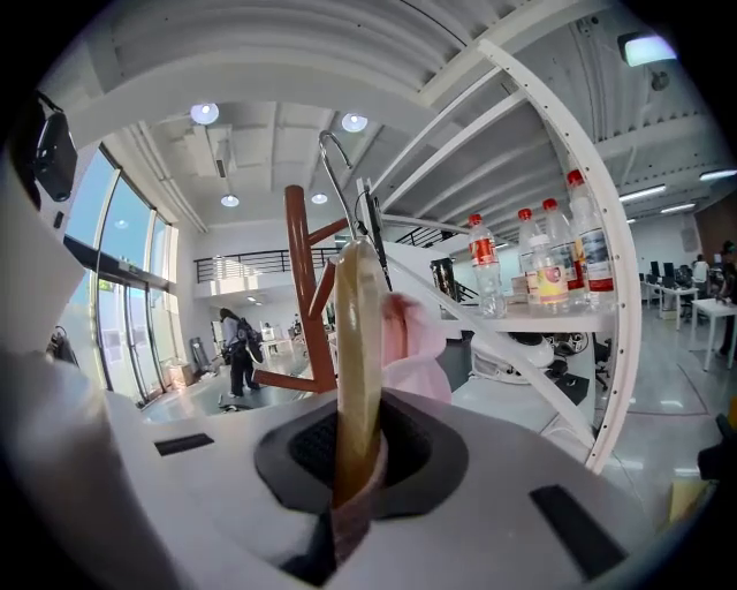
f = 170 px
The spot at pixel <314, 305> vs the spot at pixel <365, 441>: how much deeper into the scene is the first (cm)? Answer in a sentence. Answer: Depth difference is 14.0 centimeters.
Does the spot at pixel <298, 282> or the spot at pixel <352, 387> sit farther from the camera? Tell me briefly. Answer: the spot at pixel <298, 282>
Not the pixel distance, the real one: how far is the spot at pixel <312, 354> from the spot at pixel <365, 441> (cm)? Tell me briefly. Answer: Somewhere around 17.4 centimeters.
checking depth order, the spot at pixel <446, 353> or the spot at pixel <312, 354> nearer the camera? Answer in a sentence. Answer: The spot at pixel <312, 354> is closest.
